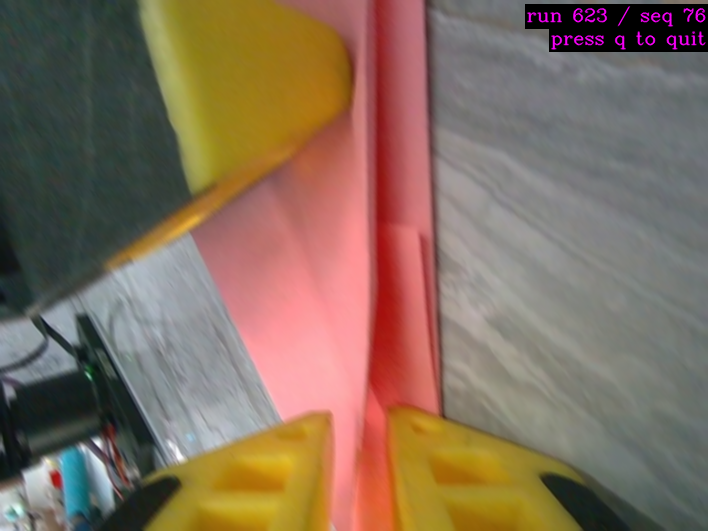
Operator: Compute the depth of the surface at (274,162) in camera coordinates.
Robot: The camera is 8.5 cm from the surface at (274,162).
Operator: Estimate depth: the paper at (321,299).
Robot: Approximately 10.8 cm.
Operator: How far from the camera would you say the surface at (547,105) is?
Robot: The surface at (547,105) sits about 6.1 cm away.
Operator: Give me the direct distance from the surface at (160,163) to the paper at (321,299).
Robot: About 5.3 cm apart.
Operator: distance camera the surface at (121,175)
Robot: It's about 6.6 cm away.
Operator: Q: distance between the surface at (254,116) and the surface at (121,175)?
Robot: Somewhere around 2.3 cm.
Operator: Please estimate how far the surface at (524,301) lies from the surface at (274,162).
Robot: That's roughly 5.3 cm.
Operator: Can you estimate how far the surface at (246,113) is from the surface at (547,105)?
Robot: I'd say 4.5 cm.
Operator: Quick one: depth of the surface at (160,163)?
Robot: Maybe 6.6 cm.
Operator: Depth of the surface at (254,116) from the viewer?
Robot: I'd say 7.0 cm.
